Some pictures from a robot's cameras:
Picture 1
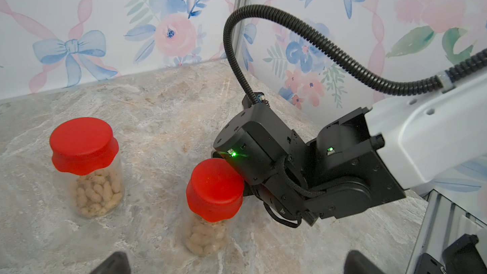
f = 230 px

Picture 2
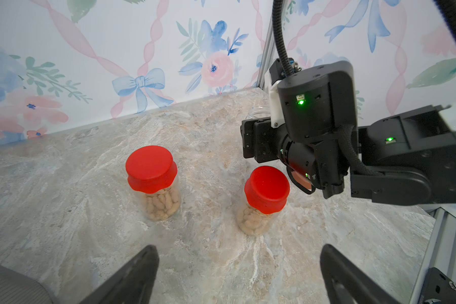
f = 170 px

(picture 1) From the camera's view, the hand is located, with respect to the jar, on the right.
